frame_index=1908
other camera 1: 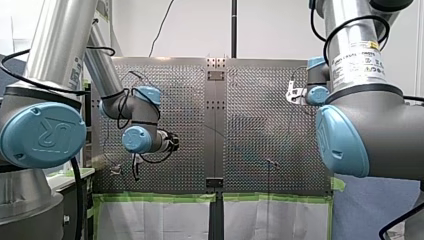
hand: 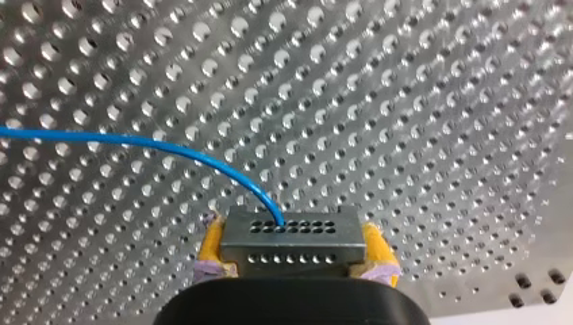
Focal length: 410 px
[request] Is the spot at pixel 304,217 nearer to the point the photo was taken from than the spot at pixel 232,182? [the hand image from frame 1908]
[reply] yes
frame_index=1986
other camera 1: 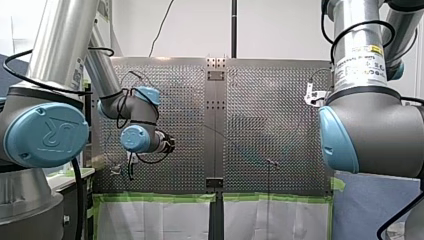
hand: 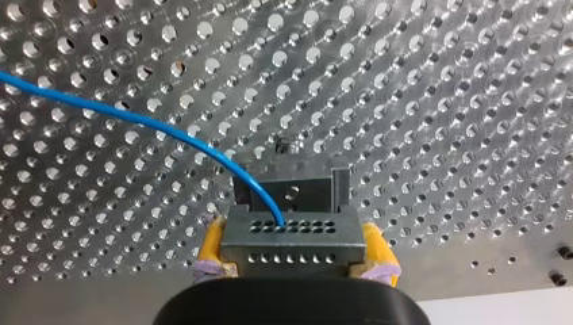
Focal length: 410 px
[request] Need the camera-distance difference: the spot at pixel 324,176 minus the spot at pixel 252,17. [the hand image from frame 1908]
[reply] approximately 6.7 cm
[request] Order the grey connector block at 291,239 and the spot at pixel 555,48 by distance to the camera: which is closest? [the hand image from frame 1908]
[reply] the grey connector block at 291,239
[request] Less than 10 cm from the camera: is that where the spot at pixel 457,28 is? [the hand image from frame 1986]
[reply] no
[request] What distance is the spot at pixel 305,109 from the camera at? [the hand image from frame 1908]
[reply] approximately 24.5 cm
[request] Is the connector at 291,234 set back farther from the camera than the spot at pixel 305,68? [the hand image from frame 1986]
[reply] no
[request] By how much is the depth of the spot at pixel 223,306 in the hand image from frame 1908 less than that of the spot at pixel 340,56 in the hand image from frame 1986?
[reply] 15.7 cm
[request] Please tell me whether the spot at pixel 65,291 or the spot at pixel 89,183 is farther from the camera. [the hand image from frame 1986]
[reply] the spot at pixel 65,291
